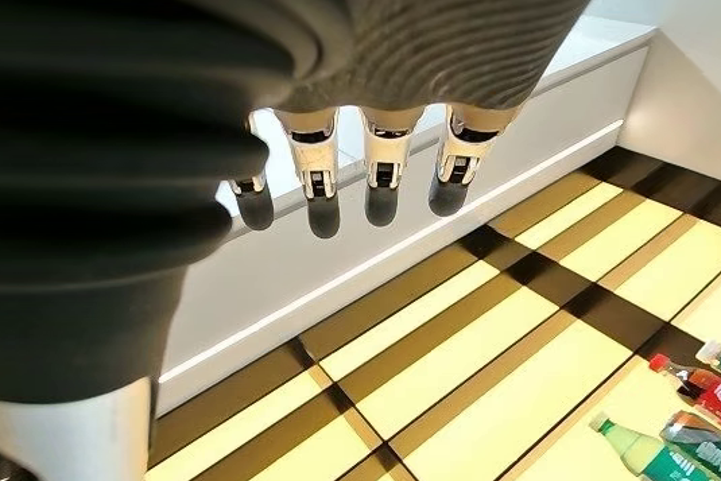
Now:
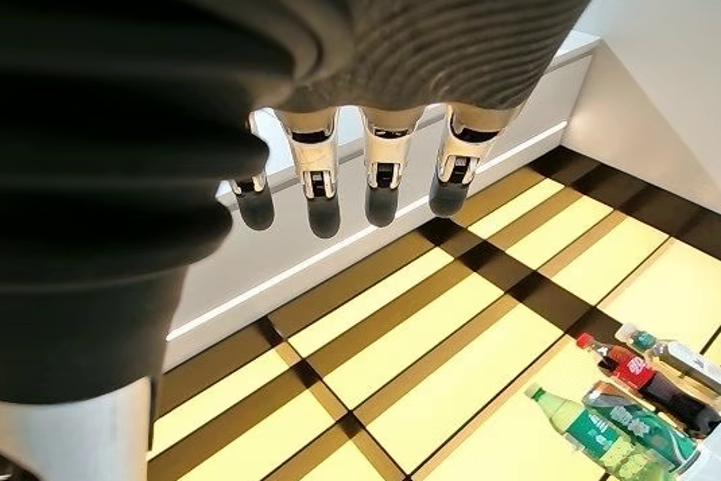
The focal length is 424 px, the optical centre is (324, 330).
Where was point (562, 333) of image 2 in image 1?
[631, 353]
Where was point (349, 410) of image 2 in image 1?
[384, 440]
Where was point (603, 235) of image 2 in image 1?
[672, 241]
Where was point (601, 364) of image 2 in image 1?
[681, 390]
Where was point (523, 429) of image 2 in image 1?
[588, 464]
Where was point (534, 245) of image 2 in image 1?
[592, 255]
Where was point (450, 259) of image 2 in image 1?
[496, 272]
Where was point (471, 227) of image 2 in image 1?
[517, 237]
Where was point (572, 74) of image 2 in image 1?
[625, 68]
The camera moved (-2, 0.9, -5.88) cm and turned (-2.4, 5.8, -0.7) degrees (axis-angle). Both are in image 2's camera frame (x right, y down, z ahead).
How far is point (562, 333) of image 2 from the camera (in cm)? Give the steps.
In image 1: (631, 353)
Lens distortion: small
Corrected for the turn = (631, 353) rotated by (2.4, -5.8, 0.7) degrees = (569, 338)
Shift in x = 569 − 562 = 7 px, too small to triangulate
Depth ≈ 96.1 cm
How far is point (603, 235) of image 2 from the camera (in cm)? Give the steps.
In image 1: (672, 241)
Lens distortion: small
Corrected for the turn = (672, 241) rotated by (2.4, -5.8, 0.7) degrees = (609, 233)
Shift in x = 609 − 603 = 6 px, too small to triangulate
Depth ≈ 114.1 cm
